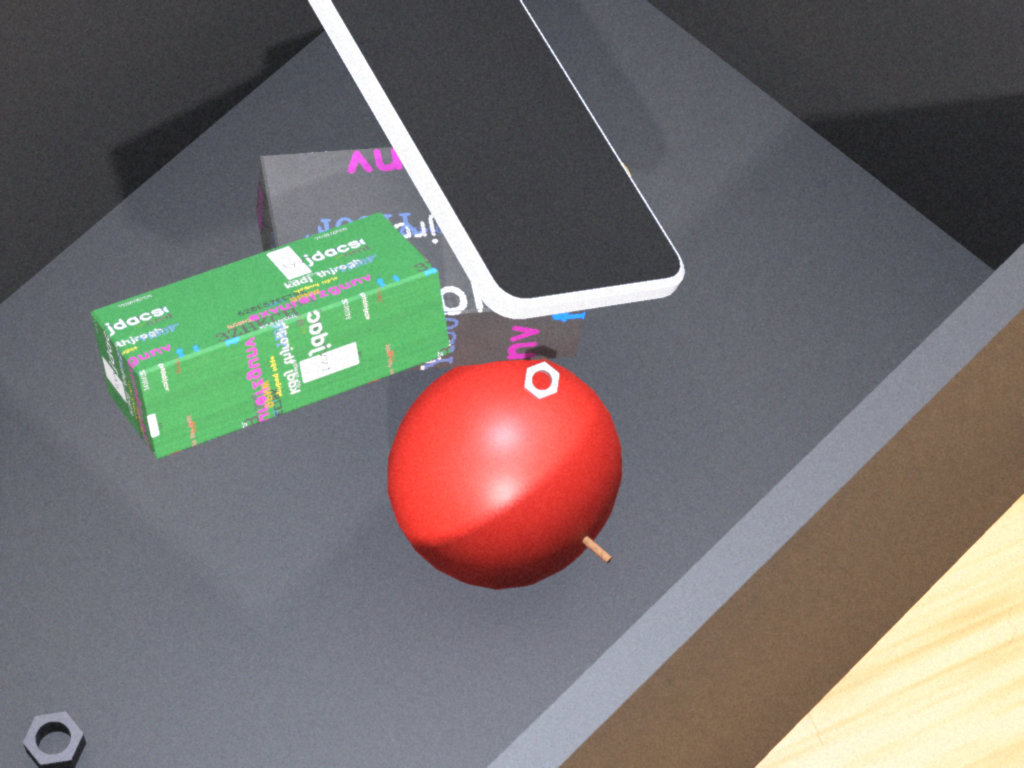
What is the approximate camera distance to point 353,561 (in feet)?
3.365

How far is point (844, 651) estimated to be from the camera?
98.7cm

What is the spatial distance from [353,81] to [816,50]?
161 millimetres

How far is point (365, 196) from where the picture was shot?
98.4 cm

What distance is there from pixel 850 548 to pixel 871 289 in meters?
0.186

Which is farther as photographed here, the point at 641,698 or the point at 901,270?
the point at 901,270

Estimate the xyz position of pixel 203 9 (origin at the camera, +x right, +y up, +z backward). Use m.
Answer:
(-0.099, 0.121, -1.046)

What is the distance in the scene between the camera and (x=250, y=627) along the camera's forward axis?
3.330ft

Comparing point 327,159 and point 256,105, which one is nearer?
point 327,159

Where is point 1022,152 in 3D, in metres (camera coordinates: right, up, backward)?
(0.159, 0.072, -1.013)

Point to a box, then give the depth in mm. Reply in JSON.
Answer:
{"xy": [270, 333], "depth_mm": 901}

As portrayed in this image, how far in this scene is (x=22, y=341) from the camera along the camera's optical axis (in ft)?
3.487

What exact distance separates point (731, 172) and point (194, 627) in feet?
0.790

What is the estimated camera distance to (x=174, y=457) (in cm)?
104.3

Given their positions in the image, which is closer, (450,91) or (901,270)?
(450,91)

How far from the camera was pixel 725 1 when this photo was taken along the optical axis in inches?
42.78

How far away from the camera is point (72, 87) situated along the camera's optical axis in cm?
101.4

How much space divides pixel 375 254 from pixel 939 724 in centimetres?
23.7
